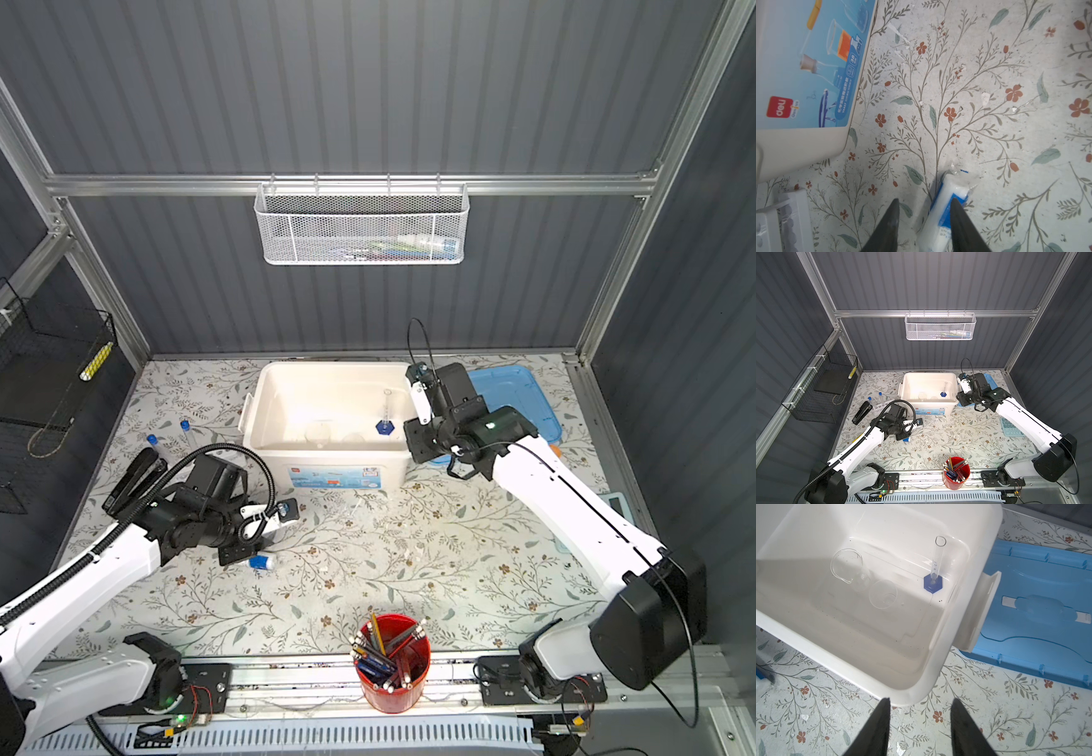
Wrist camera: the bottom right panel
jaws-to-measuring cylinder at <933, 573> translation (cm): right by 3, then up by 2, then forward by 23
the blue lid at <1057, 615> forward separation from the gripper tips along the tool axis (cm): 21
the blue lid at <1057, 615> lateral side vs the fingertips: right
